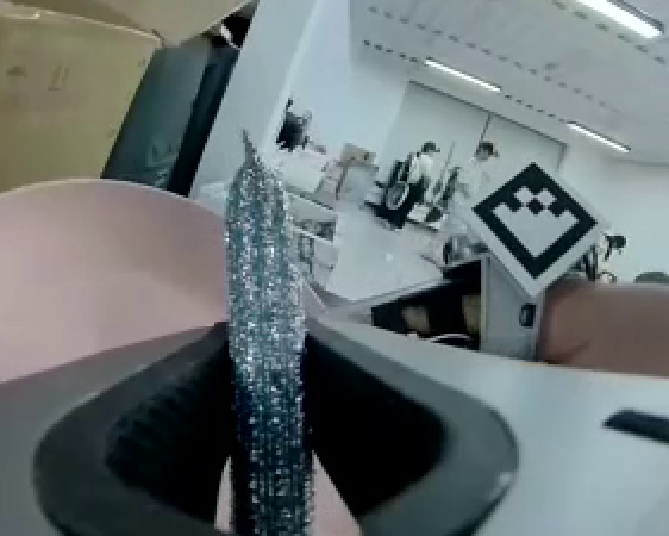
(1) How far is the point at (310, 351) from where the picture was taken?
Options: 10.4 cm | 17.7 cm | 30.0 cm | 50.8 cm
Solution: 10.4 cm
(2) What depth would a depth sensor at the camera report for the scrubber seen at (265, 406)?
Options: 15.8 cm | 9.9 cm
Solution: 9.9 cm
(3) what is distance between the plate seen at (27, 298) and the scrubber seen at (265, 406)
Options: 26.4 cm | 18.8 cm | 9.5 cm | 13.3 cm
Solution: 13.3 cm
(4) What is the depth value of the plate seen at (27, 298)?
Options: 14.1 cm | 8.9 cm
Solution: 14.1 cm
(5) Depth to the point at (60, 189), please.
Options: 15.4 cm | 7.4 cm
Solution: 15.4 cm
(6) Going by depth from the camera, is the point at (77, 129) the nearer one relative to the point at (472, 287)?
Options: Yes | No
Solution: No
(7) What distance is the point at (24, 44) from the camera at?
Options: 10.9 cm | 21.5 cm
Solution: 21.5 cm
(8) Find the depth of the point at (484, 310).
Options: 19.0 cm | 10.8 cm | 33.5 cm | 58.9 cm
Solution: 19.0 cm
